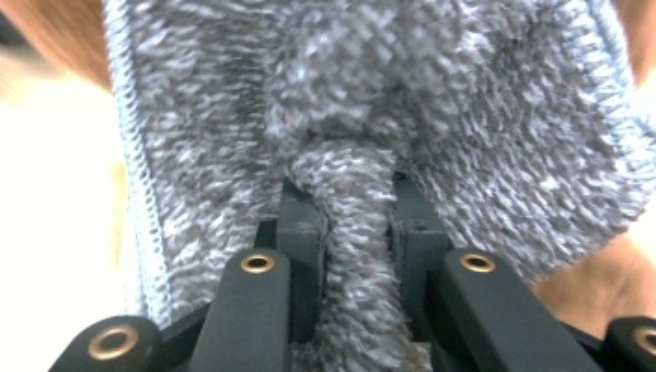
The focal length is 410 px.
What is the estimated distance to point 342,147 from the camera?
8.8 cm

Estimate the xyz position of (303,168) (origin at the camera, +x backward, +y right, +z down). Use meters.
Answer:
(-0.088, -0.005, -0.004)

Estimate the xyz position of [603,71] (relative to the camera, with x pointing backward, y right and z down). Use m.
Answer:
(-0.084, 0.056, -0.023)

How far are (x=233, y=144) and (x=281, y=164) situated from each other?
0.043ft

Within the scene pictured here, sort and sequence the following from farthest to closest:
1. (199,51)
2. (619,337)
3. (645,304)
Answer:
(645,304) > (199,51) > (619,337)

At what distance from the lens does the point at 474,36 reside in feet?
0.274

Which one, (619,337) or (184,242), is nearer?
(619,337)

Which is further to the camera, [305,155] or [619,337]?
[305,155]

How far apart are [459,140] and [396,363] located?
0.052 metres

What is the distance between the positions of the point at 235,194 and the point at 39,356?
133 millimetres

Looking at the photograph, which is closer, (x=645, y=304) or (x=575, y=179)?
(x=575, y=179)

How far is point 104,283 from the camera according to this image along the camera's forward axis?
0.567 feet

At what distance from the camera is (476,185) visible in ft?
0.327

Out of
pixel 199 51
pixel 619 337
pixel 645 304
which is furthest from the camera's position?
pixel 645 304

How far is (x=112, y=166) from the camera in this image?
0.194 meters

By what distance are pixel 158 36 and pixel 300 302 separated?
0.063 meters

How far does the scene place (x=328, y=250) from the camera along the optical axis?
84mm

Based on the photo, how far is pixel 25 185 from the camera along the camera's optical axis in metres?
0.189

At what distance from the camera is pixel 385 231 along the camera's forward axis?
84 mm

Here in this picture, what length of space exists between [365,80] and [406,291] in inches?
1.69

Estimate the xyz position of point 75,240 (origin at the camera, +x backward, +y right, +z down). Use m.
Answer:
(-0.179, -0.116, 0.025)

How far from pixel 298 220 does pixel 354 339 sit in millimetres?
25

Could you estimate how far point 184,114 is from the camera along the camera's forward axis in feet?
0.296
